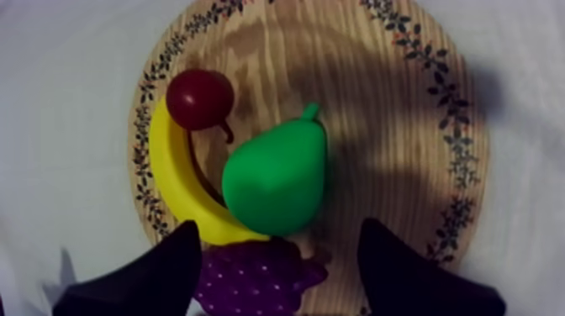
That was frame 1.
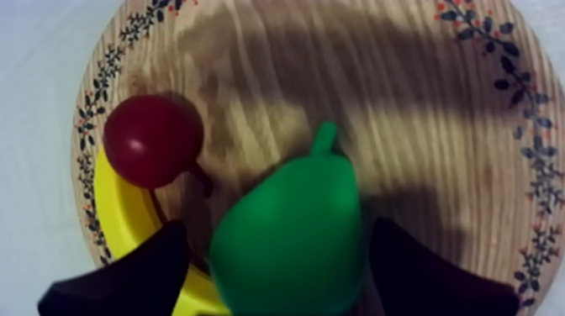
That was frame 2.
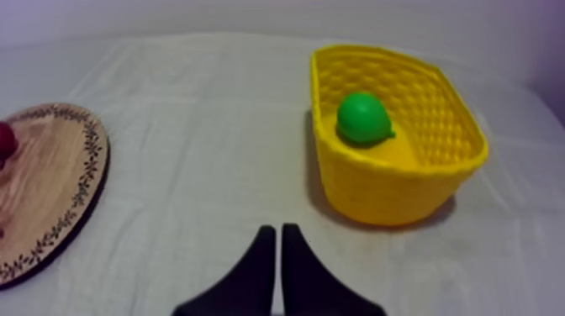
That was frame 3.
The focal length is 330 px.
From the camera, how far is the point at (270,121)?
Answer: Approximately 42.9 cm.
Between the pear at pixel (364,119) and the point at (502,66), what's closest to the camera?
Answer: Pretty sure it's the pear at pixel (364,119).
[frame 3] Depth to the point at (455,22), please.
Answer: Maybe 58.8 cm.
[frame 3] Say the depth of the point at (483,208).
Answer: Roughly 35.9 cm from the viewpoint.
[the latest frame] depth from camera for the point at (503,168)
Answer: Around 41.9 cm.
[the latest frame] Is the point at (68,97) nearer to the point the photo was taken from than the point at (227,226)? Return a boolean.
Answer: False
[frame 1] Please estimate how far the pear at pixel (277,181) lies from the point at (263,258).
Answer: ~6.0 cm
